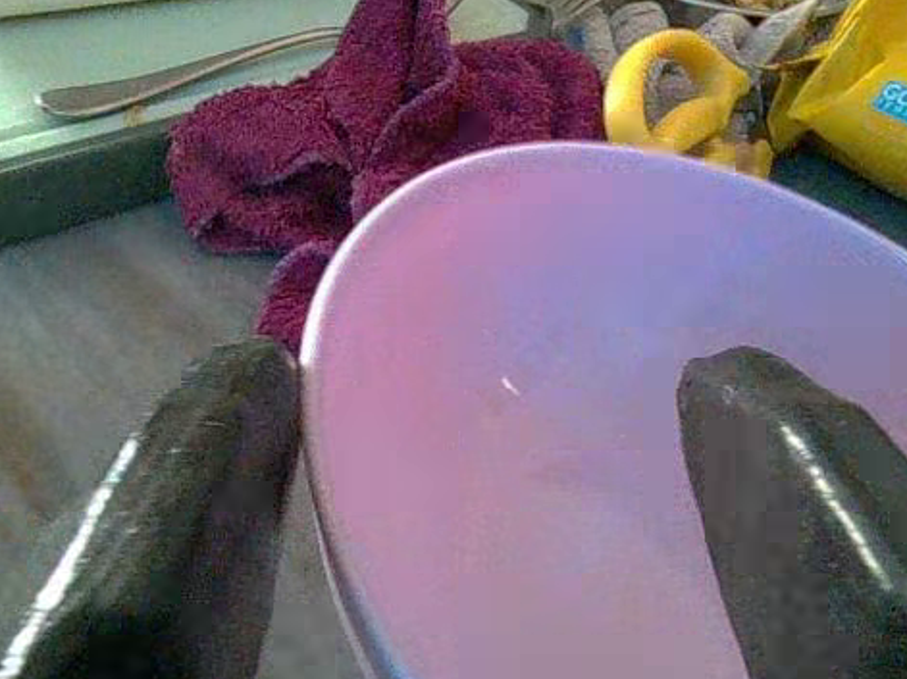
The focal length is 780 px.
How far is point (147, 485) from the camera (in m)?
0.064
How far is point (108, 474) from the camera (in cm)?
6.6
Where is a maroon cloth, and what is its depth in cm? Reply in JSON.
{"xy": [276, 166], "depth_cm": 21.5}
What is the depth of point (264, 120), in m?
0.218
